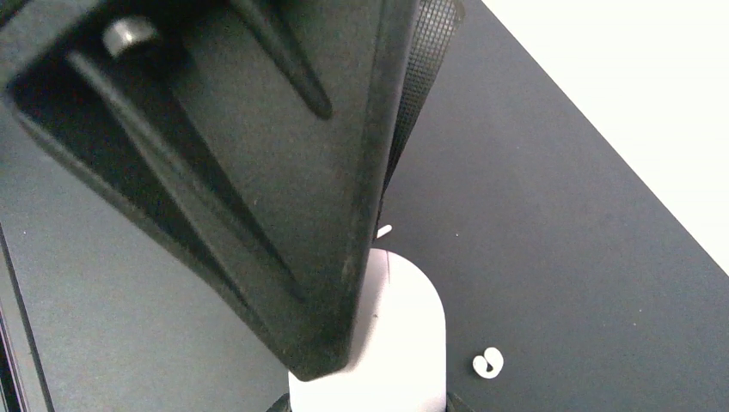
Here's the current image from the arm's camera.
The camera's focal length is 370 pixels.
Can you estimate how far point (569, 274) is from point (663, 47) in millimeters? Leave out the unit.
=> 348
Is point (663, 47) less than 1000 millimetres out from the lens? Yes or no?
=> yes
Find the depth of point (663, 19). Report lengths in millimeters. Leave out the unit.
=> 487
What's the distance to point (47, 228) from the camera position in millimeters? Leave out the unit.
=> 271
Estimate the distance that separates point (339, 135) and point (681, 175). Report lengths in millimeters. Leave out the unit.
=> 652
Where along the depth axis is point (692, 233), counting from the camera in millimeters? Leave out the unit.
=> 537
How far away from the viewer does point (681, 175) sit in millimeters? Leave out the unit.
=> 526
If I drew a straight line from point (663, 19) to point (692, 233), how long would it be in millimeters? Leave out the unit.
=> 304
